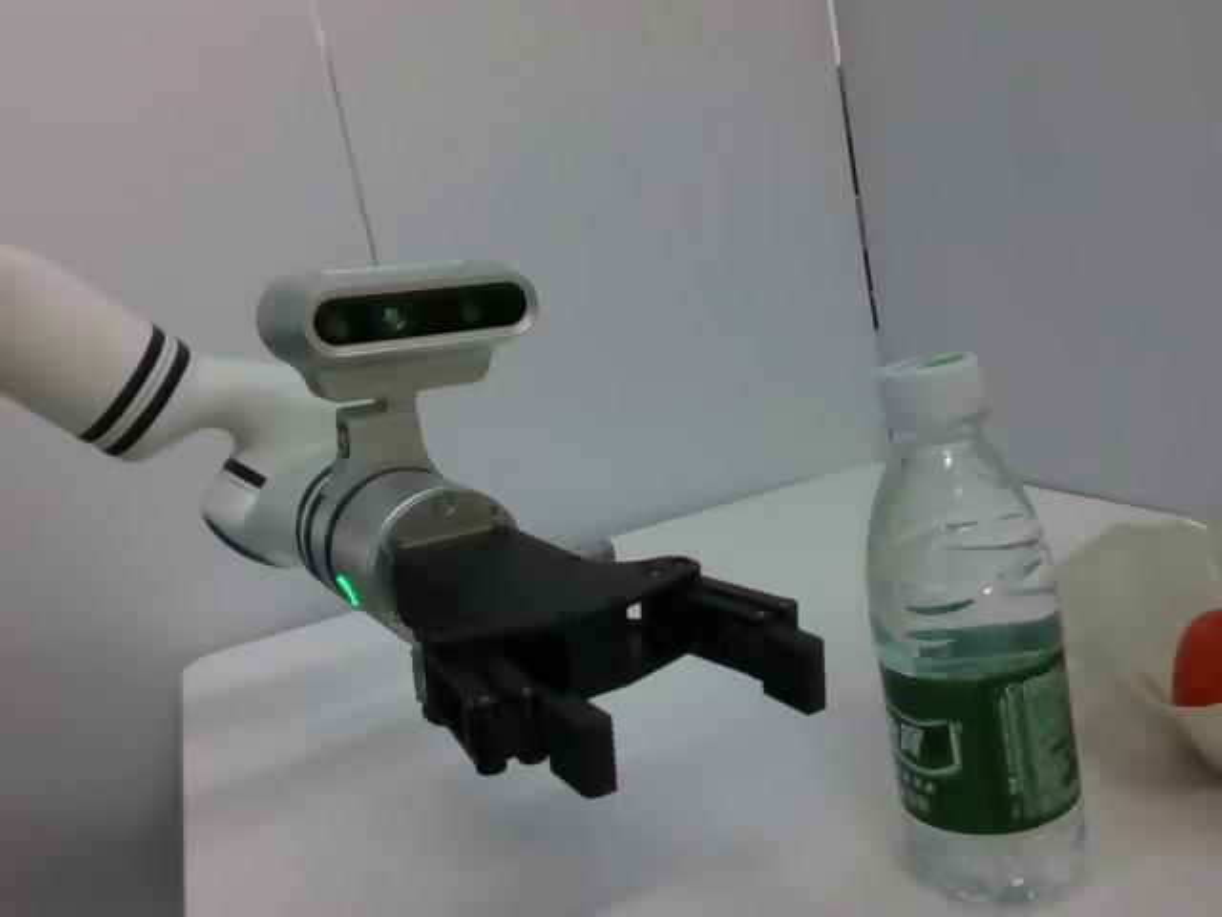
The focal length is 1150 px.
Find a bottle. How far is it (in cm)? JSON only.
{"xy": [965, 612], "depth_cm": 36.1}
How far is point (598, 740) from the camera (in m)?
0.274
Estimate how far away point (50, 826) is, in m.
0.830
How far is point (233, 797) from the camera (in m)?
0.587
